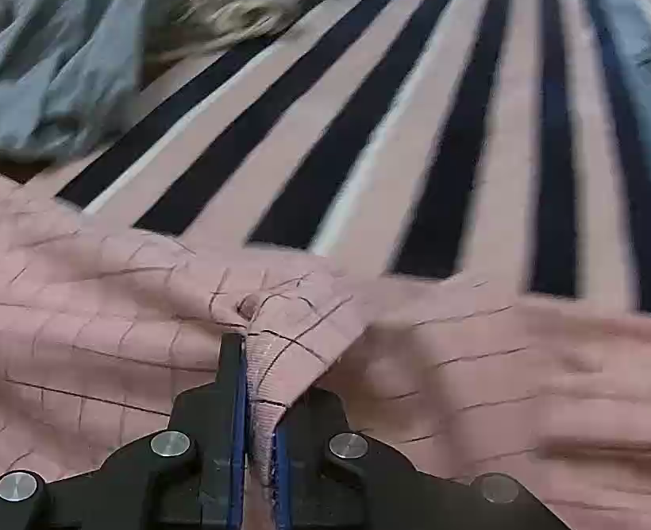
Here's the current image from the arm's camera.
pixel (568,218) distance to camera: 25.3 centimeters
excess range of pixel (560,108) relative to pixel (638,257): 10.3 centimeters
pixel (250,137) z-depth: 31.1 centimeters
